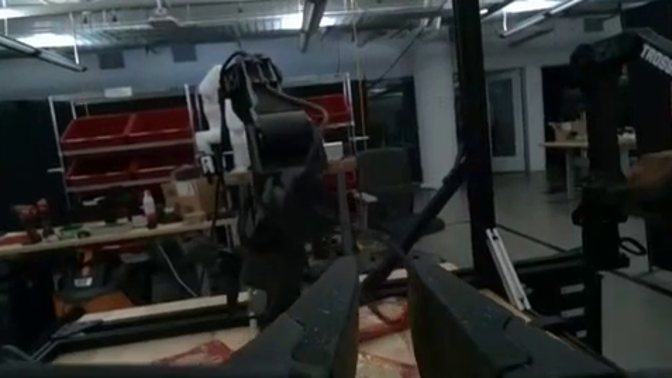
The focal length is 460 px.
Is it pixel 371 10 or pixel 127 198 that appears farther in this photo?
pixel 371 10

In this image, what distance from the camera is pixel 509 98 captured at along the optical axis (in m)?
4.775

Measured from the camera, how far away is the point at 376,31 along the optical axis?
4.865 meters

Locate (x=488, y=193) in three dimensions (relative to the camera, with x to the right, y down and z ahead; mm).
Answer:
(258, 8, 764)

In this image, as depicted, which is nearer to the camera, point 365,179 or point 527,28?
point 365,179

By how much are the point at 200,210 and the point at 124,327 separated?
2198mm

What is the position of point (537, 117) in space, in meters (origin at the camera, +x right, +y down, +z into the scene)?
(2.138, -0.754, 4.785)

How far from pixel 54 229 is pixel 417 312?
3364mm

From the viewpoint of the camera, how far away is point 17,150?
138.97 inches

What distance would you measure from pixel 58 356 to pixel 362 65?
4498mm

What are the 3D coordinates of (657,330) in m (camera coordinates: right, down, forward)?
(1.553, 0.684, 2.122)

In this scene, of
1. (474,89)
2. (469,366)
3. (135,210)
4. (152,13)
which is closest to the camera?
(469,366)

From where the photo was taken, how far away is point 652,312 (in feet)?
7.597

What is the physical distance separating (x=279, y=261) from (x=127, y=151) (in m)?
3.422

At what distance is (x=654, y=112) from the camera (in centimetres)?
231.3

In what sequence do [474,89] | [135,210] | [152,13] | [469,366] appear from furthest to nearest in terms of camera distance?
[152,13], [135,210], [474,89], [469,366]

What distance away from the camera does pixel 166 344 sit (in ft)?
2.353

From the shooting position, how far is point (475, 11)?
73.2 centimetres

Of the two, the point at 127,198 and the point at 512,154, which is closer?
the point at 127,198

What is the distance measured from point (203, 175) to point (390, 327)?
2.429 metres

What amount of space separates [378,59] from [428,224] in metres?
4.344

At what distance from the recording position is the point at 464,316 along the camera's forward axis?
0.238 feet

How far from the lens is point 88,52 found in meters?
4.738
